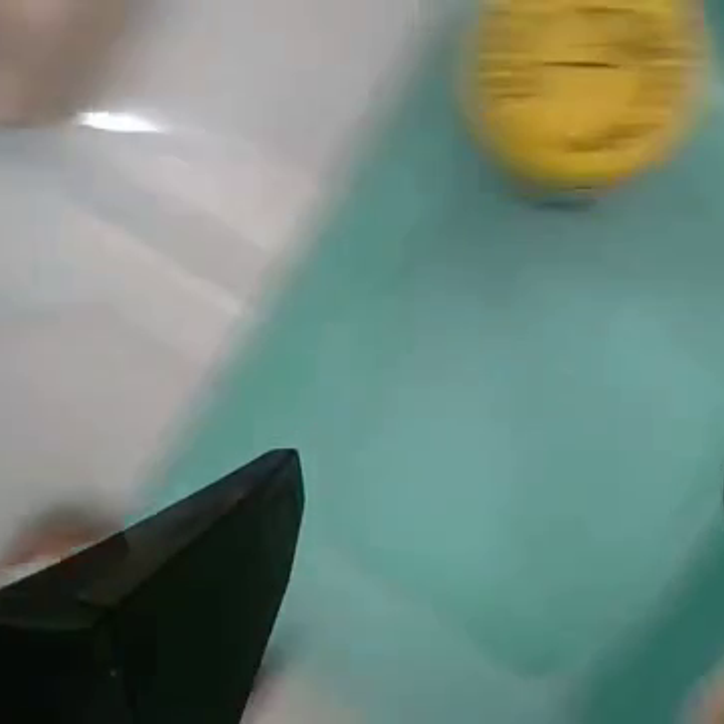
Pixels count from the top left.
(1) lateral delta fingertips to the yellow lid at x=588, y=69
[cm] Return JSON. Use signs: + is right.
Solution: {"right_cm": 1.7}
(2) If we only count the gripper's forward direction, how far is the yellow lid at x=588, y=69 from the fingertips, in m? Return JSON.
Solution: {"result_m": 0.059}
